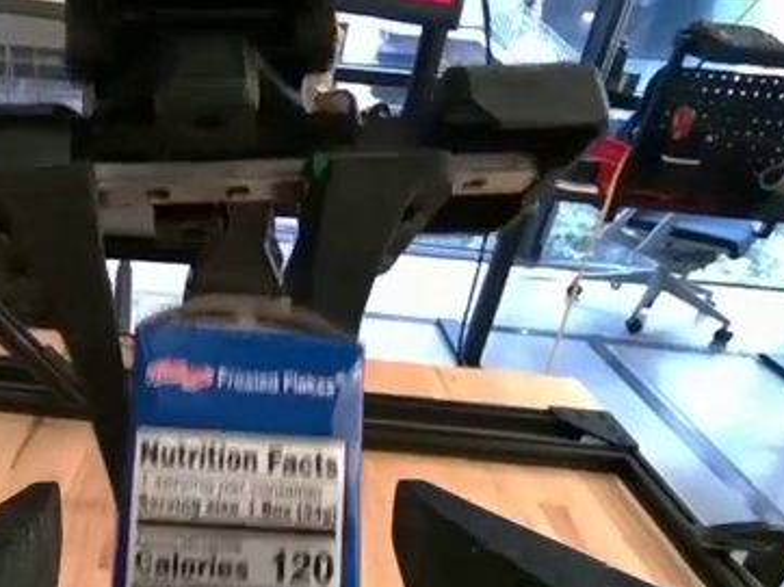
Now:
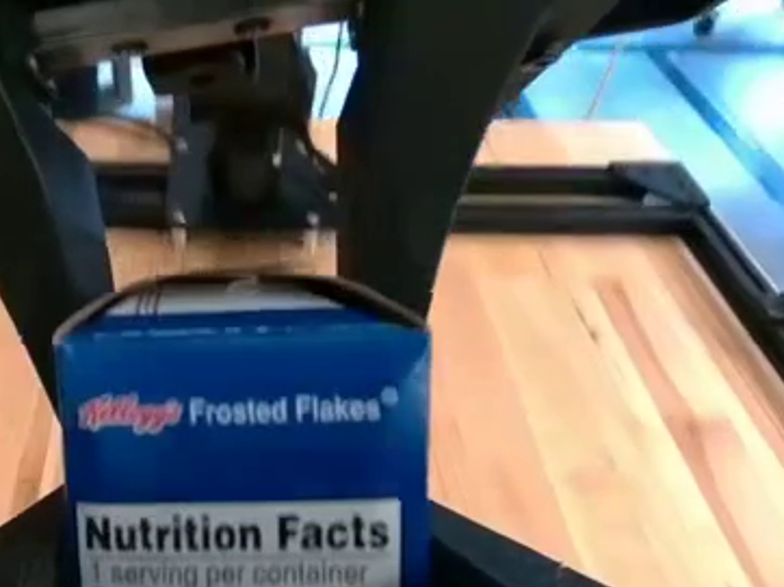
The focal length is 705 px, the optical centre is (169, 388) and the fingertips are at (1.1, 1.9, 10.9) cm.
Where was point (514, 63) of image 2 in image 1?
[397, 220]
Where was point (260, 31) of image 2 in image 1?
[243, 196]
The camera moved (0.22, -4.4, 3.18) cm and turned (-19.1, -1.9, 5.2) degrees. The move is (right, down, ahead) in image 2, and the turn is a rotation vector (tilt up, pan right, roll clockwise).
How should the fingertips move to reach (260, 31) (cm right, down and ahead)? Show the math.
Match in image 1: (243, 196)
Lens distortion: small
Without the rotation = (243, 196) rotated by (19.1, 1.9, -5.2) degrees = (249, -103)
Disparity in y = -103 - 31 = -134 px
Pixels from centre = -103 - 388 = -491 px
Depth = (focal length * move down - pixels from centre * move ahead) / disparity = (705 * (-4.4) - (-491) * 3.18) / (-134) = (-3102 - (-1561.38)) / (-134) = -1540.62 / (-134) = 11.5 cm
Right of the camera = (x - centre x) * depth / focal length = (260 - 169) * 11.5 / 705 = 1.5 cm
Down from the camera = (y - centre y) * depth / focal length = (31 - 388) * 11.5 / 705 = -5.8 cm
Offset = (right, down, depth) - fingertips = (1.5, -5.8, 11.5) - (1.1, 1.9, 10.9) = (0.4, -7.7, 0.6) cm
Between the fingers? no
